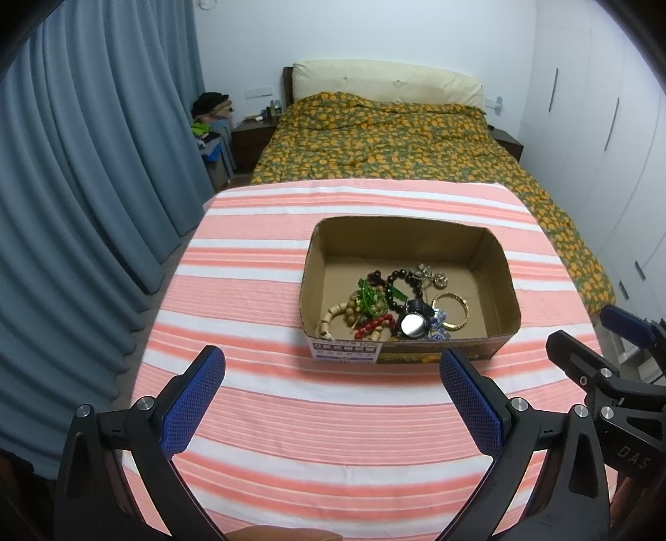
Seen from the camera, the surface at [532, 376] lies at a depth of 12 inches.
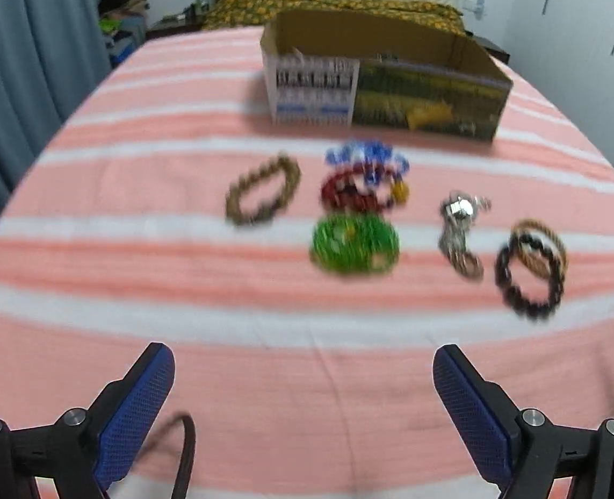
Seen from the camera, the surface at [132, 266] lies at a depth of 9 inches.
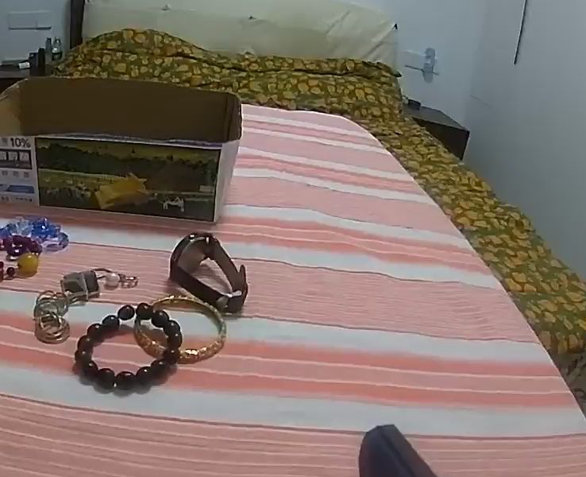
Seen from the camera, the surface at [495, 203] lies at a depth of 62 inches.
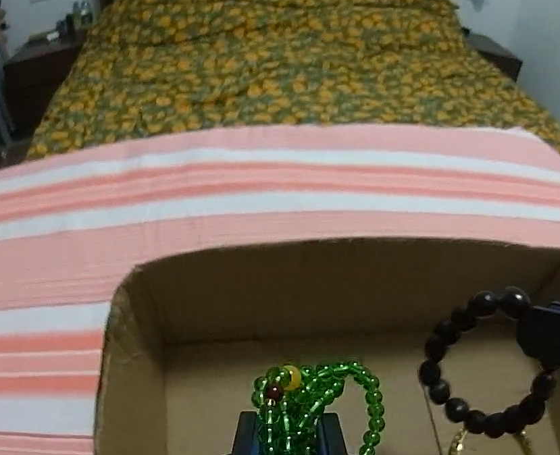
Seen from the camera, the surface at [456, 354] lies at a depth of 11 inches.
